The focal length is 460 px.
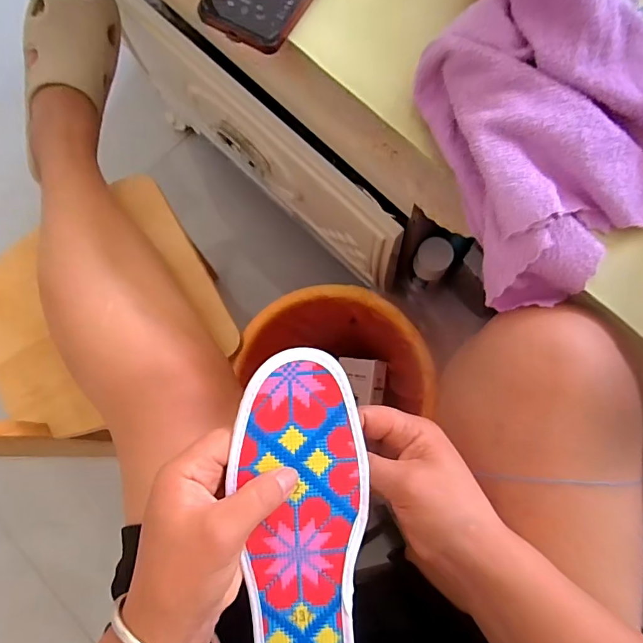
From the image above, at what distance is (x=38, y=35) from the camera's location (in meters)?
0.630

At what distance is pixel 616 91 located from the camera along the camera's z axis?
1.041 feet

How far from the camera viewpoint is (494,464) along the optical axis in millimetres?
307

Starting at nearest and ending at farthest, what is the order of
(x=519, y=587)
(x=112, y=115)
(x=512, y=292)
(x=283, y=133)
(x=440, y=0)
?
(x=519, y=587) → (x=512, y=292) → (x=440, y=0) → (x=283, y=133) → (x=112, y=115)

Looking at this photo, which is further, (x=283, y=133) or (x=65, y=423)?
(x=283, y=133)

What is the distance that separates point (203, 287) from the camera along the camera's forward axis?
569 mm

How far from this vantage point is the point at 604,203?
0.326m

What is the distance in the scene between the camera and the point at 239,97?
0.651 metres

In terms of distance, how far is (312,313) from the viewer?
0.599 m

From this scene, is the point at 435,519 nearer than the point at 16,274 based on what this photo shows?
Yes

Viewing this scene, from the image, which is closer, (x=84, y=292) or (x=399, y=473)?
(x=399, y=473)

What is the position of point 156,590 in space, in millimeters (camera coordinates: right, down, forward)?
(-84, 137, 214)

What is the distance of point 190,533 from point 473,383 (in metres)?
0.233

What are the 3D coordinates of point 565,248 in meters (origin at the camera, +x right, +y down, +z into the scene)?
(0.168, -0.047, 0.323)

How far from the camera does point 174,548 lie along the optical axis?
22.0 cm

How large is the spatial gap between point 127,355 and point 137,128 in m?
0.704

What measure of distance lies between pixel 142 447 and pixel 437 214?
0.334 meters

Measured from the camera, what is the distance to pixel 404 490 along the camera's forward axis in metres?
0.259

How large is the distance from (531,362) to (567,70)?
18.9 cm

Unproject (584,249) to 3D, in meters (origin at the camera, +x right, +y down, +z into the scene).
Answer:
(0.180, -0.046, 0.320)

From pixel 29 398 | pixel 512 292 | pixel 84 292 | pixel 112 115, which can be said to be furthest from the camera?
pixel 112 115

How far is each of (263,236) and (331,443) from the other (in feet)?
3.094

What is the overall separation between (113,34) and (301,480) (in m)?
0.679
